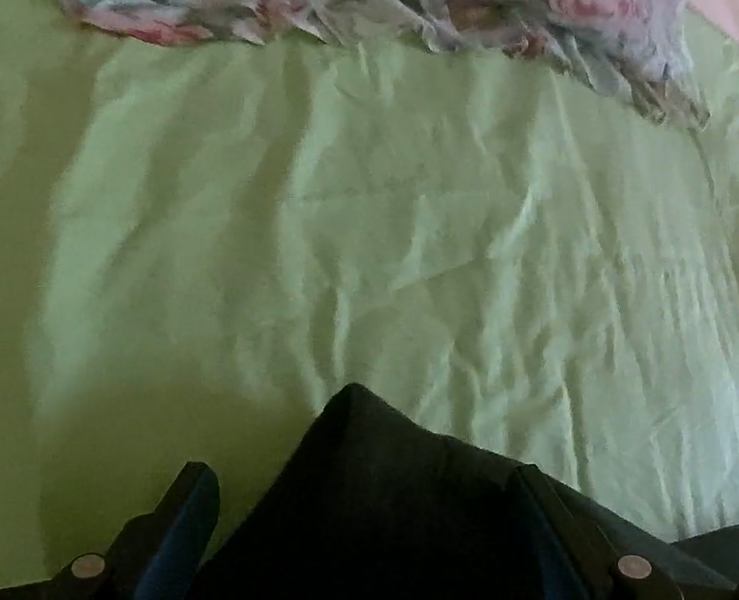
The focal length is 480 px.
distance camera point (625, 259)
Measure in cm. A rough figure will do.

21 cm

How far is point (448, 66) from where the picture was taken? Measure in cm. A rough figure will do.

21 cm

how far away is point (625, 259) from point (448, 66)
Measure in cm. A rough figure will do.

13 cm

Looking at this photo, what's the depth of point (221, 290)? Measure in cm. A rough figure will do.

14 cm

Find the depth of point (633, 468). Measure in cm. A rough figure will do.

17 cm

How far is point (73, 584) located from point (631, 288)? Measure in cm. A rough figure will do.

24 cm

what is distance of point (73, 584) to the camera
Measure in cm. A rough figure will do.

6 cm

